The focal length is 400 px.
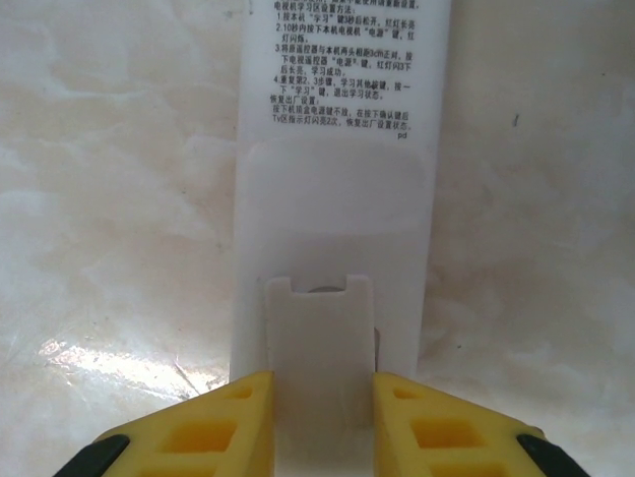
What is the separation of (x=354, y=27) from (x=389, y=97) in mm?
17

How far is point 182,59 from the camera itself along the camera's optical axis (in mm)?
107

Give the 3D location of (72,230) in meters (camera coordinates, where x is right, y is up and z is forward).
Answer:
(-0.069, 0.002, 0.112)

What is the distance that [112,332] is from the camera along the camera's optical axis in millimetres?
115

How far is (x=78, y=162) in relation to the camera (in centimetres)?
11.0

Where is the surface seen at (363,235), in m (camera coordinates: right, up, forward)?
(0.011, 0.001, 0.093)

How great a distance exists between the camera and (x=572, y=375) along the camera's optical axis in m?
0.117

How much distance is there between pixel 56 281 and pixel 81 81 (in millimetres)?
56

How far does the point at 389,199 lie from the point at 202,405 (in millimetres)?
58

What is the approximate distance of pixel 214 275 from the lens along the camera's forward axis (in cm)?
11.3

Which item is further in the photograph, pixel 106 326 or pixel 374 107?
pixel 106 326

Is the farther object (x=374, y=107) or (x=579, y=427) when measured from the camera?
(x=579, y=427)

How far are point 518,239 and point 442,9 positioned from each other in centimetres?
6.4

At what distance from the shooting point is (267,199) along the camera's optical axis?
0.093 m

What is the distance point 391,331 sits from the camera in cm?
9.5

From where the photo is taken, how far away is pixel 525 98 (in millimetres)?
108

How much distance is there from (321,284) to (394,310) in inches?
0.73

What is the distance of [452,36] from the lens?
4.19 inches

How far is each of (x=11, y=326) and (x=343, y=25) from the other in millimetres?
122

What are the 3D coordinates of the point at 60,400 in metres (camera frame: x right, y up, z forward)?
(-0.076, -0.048, 0.117)
